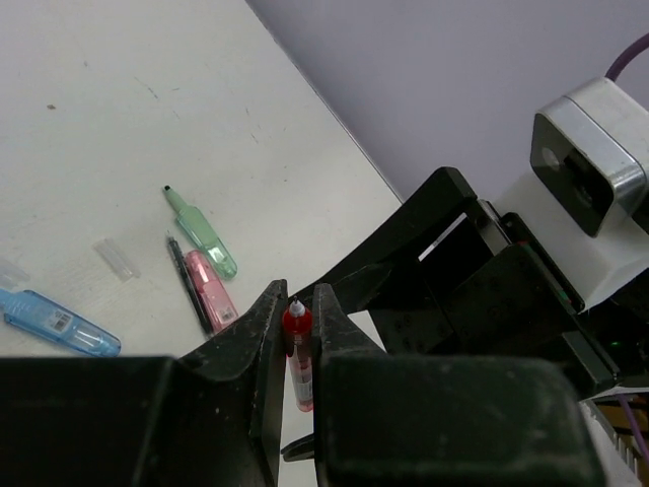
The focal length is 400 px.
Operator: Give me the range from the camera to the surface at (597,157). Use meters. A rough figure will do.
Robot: about 0.12 m
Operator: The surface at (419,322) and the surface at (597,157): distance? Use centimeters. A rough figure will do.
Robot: about 11 cm
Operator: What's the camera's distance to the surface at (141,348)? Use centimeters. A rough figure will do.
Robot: about 34 cm
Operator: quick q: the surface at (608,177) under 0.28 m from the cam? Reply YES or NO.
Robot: YES
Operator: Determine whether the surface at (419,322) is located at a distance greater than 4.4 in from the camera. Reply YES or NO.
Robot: YES
